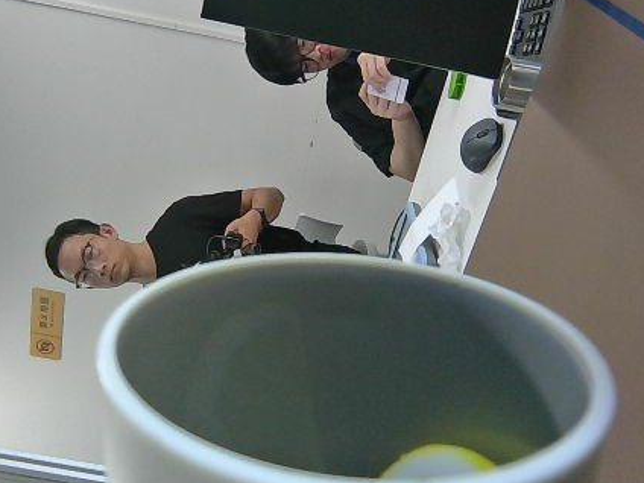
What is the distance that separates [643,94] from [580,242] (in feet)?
0.415

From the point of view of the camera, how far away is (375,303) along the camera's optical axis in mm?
148

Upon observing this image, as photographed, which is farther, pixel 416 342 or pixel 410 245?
pixel 410 245

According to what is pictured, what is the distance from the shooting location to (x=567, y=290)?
600mm

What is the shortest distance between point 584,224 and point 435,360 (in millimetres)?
482

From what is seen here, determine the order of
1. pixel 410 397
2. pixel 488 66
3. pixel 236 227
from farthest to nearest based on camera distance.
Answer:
pixel 236 227 > pixel 488 66 > pixel 410 397

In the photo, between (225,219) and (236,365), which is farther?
(225,219)

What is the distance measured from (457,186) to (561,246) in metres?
0.631

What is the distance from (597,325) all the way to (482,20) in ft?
1.116

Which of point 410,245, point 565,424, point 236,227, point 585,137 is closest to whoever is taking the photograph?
point 565,424

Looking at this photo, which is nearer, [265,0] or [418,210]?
[265,0]

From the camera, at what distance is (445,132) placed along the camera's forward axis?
4.495 feet

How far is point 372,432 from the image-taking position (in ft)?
0.501

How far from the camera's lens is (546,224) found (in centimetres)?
65.8

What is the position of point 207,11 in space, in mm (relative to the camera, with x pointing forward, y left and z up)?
(684, 114, 231)

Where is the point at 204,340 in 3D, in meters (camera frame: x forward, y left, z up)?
(0.139, 0.023, -0.020)

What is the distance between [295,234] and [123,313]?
1992 millimetres

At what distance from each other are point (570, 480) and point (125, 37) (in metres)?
2.728

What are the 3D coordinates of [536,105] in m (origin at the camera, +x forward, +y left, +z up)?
(0.716, -0.214, 0.137)

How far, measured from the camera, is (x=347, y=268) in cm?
14.7

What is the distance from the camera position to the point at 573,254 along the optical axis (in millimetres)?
600

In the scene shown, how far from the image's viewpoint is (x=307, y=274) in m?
0.146

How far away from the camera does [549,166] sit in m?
0.668
